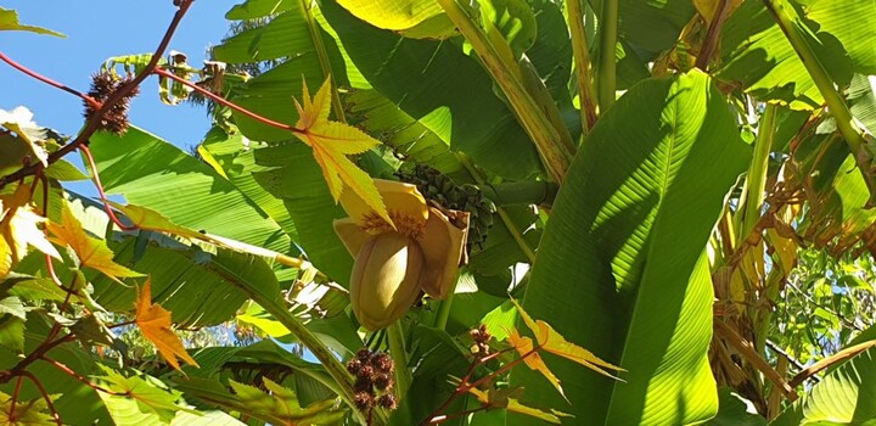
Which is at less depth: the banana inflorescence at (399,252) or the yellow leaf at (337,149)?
The closer one is the yellow leaf.
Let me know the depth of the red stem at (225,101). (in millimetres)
The red stem at (225,101) sits about 1552 millimetres away.
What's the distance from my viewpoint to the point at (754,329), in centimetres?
The point at (754,329) sits about 283.7 centimetres away.
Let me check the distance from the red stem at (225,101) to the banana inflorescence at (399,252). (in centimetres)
Straight line: 63.5 centimetres.
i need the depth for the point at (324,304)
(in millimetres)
It's 3190 millimetres away.
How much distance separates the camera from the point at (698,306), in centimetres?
Estimated at 222.4 centimetres.
